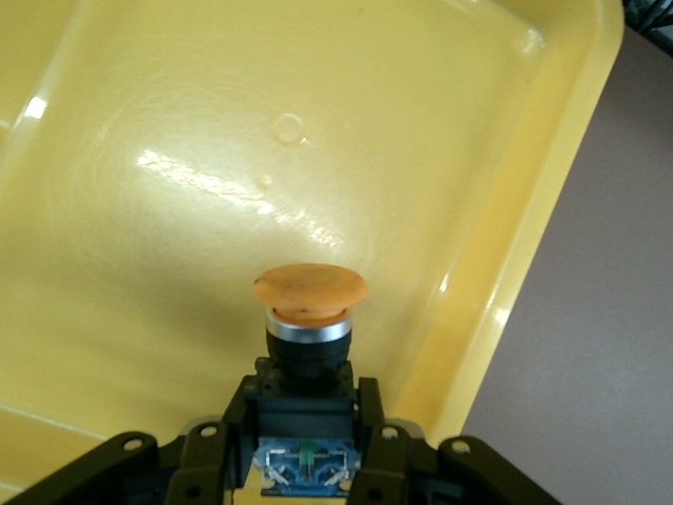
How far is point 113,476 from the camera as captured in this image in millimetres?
98

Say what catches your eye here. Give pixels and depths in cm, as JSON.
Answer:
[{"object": "orange-capped button", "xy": [308, 317], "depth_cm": 13.7}]

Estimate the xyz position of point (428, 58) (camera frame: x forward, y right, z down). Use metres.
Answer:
(0.214, 0.047, -0.103)

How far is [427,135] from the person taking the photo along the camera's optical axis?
0.21 metres

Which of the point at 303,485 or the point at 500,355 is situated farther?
the point at 500,355

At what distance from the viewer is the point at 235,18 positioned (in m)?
0.20

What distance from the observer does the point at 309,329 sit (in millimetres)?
133

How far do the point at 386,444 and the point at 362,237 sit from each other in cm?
11.6

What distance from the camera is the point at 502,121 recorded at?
0.22m

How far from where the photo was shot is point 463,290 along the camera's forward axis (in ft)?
0.69

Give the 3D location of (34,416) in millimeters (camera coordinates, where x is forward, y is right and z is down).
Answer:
(184, -139, 74)

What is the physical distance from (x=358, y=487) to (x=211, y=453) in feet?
0.14

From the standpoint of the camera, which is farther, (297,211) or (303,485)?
(297,211)

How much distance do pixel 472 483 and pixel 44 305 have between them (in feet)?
0.62

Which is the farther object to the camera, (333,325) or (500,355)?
(500,355)

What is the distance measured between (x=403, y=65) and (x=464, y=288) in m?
0.12

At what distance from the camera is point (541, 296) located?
0.23 metres

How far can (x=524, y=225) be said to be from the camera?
198mm
